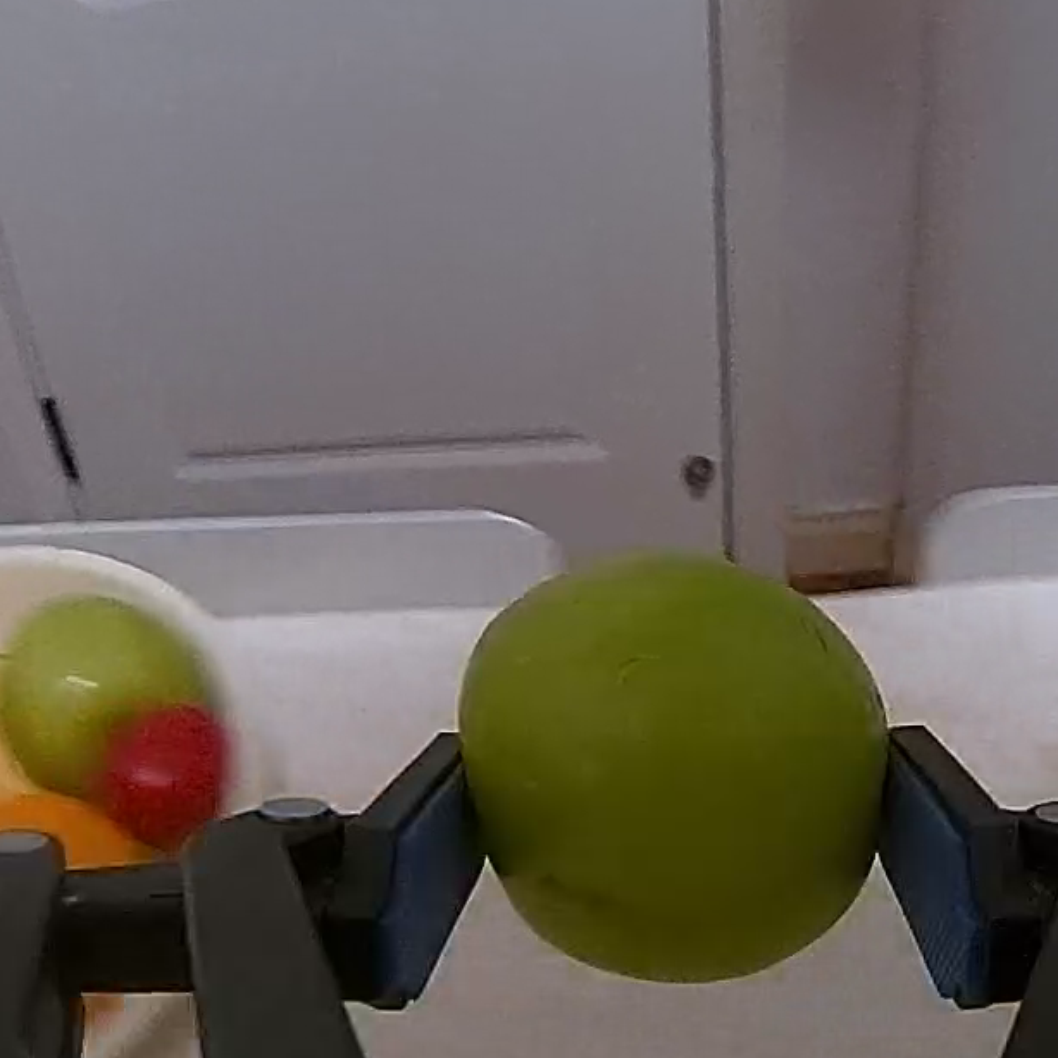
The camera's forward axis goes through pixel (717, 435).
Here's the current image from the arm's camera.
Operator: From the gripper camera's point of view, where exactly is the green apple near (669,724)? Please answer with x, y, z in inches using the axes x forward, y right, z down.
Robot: (4.9, -0.1, 1.0)
